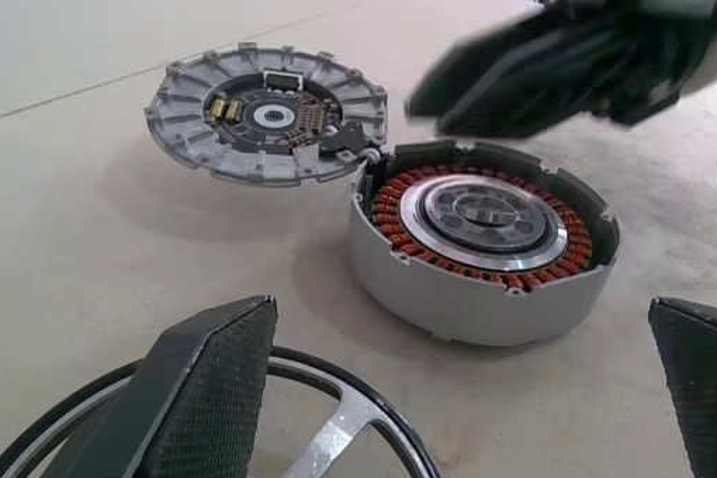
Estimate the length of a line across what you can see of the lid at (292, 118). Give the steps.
Physical size ~ 8.3 cm
Opposite edges: (150, 102), (386, 129)
Apparent size = sqrt((386 - 150)**2 + (129 - 102)**2) = 238 px
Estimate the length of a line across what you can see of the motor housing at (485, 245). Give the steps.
Physical size ~ 8.0 cm
Opposite edges: (349, 218), (611, 270)
Apparent size = sqrt((611 - 349)**2 + (270 - 218)**2) = 267 px
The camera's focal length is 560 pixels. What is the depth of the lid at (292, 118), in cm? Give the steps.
Distance from the camera = focal length * physical size / apparent size = 560 * 8.3 / 238 = 19.5 cm
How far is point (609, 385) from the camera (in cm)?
15.8
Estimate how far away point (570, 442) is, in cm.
14.1
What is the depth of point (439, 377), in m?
0.15
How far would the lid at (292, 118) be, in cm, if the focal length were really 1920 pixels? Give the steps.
Distance from the camera = focal length * physical size / apparent size = 1920 * 8.3 / 238 = 67.0 cm
